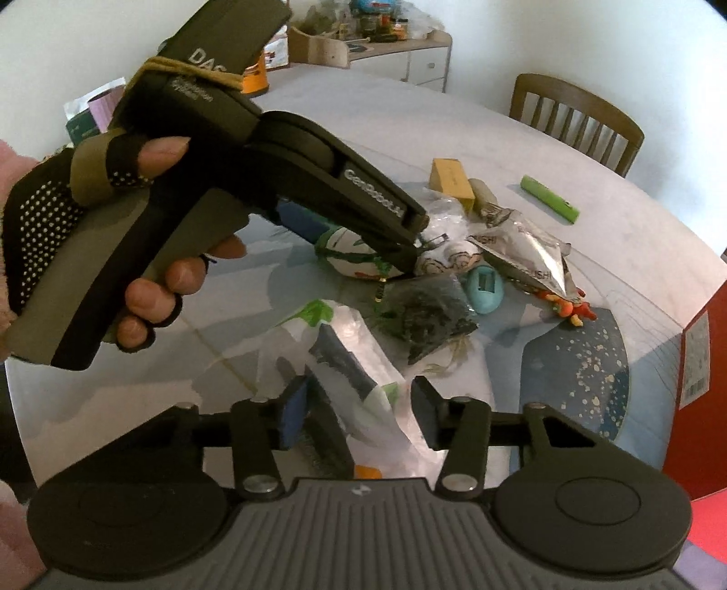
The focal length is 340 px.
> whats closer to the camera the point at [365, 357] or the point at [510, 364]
The point at [365, 357].
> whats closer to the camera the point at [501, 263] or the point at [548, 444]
The point at [548, 444].
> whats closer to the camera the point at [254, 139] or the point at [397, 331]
The point at [254, 139].
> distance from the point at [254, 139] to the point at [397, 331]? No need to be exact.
About 16 cm.
